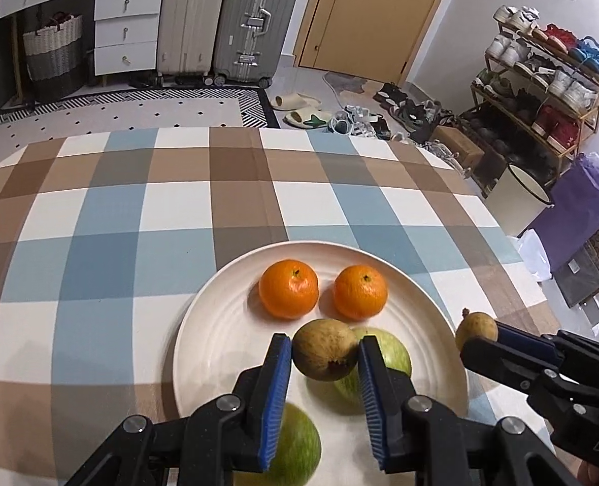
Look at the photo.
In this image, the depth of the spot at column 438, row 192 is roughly 0.40 meters.
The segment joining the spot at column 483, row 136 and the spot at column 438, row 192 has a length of 1.29 meters.
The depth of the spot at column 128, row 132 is 0.33 meters.
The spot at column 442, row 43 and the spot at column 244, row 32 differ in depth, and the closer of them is the spot at column 244, row 32.
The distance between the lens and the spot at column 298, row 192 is 0.32 meters.
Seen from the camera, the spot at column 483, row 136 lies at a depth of 1.33 meters.
